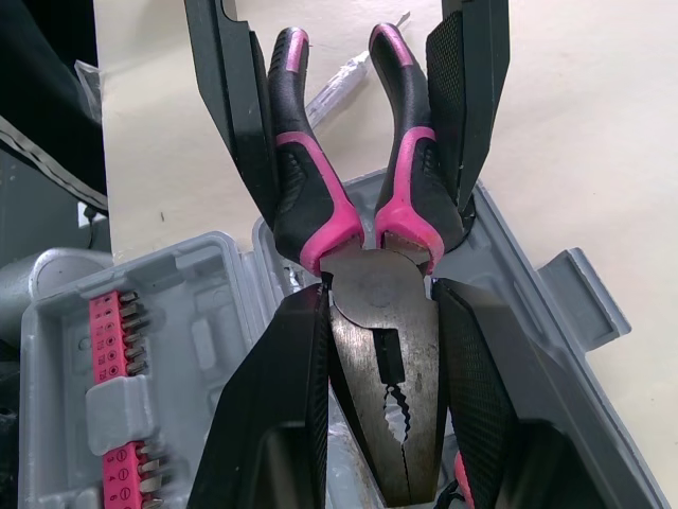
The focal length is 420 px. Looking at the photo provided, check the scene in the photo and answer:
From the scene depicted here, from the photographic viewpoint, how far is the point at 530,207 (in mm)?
232

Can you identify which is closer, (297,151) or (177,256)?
(297,151)

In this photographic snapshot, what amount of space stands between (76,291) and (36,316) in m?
0.024

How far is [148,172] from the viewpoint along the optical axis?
274mm

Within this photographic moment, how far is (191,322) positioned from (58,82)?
67.3 cm

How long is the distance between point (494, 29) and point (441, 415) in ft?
0.285

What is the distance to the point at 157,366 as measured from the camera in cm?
20.9

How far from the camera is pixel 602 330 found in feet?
0.551

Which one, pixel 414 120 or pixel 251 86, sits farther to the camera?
pixel 414 120

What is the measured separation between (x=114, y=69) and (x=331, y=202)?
308 mm

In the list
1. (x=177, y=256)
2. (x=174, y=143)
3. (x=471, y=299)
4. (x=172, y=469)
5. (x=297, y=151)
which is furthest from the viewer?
(x=174, y=143)

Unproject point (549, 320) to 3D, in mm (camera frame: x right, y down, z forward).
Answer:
(93, 30, 184)

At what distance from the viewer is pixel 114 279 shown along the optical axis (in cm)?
21.8

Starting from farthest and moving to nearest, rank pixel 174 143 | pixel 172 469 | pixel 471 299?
pixel 174 143
pixel 172 469
pixel 471 299

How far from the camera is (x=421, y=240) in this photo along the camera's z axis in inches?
3.94

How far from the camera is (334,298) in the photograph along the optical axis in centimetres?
8.8

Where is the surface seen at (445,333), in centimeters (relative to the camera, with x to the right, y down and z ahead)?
(2.1, 1.6, 8.4)

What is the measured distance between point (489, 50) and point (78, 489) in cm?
23.6

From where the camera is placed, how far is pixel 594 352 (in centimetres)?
19.6

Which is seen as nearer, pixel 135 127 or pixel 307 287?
pixel 307 287

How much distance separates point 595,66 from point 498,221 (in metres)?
0.155

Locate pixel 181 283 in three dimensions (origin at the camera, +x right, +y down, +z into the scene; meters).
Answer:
(-0.087, 0.017, 0.225)

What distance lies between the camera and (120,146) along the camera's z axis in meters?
0.287
